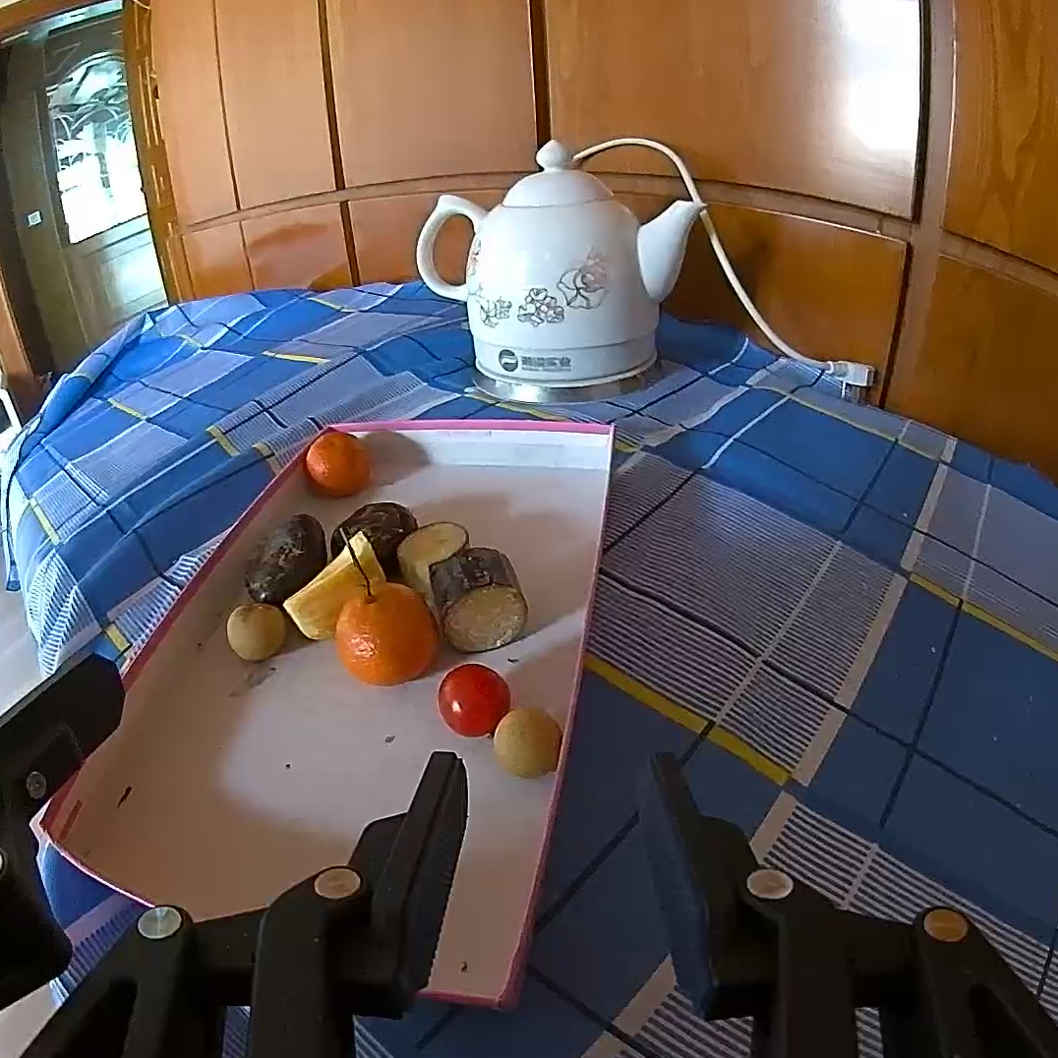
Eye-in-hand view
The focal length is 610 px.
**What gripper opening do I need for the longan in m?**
0.023 metres

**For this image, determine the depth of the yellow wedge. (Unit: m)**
0.238 metres

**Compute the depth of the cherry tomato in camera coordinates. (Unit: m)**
0.211 metres

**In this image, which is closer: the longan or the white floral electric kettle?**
The longan

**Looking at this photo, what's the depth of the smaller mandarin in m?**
0.330 metres

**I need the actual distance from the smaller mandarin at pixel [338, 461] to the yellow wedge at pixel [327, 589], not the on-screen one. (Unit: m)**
0.124 metres

